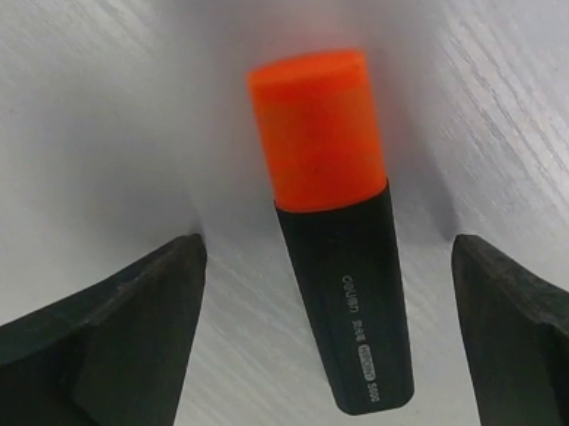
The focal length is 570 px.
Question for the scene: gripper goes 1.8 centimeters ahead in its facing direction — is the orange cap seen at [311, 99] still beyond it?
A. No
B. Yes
A. No
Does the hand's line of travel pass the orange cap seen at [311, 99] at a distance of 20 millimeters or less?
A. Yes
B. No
B. No
